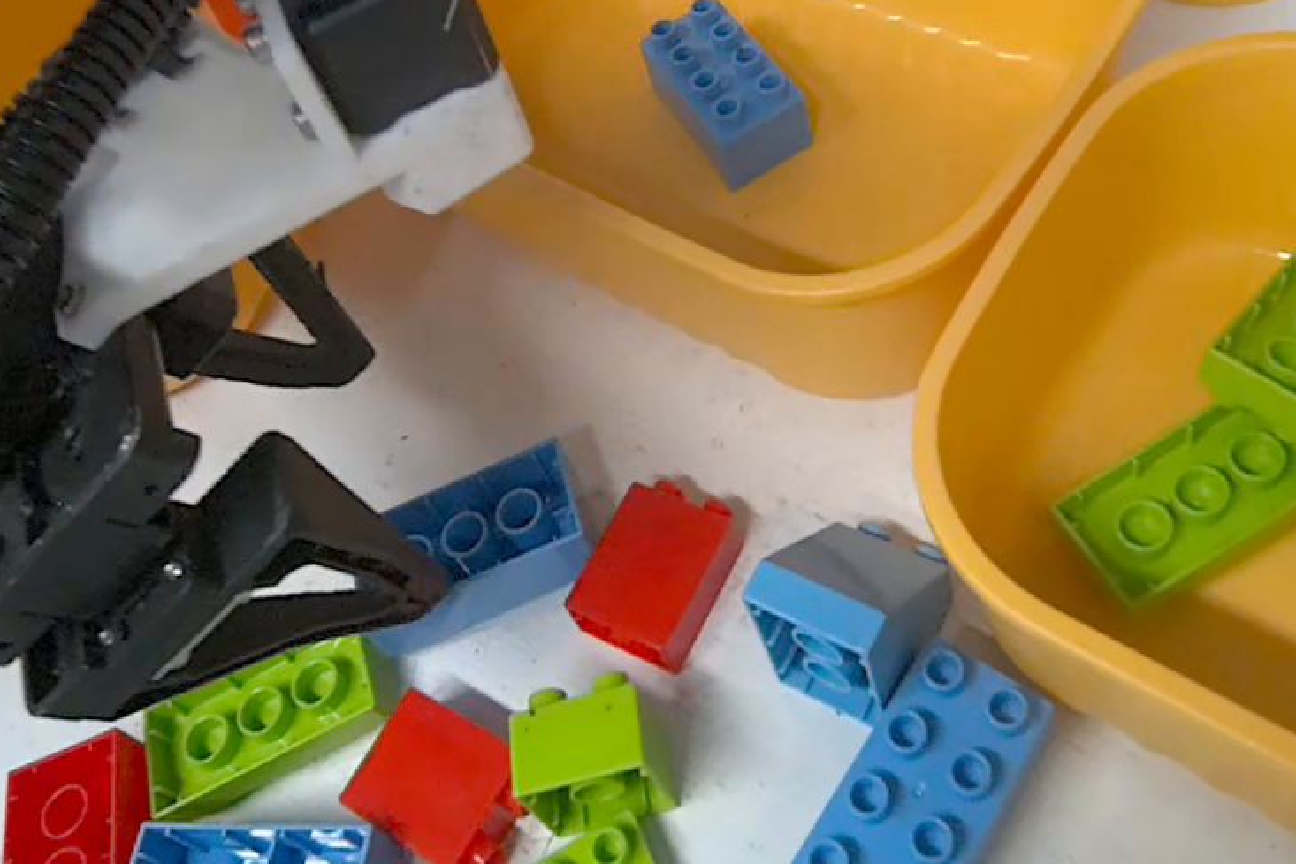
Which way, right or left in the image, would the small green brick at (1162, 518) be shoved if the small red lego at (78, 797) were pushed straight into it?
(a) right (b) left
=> a
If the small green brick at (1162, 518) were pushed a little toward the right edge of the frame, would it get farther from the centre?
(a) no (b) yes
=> b
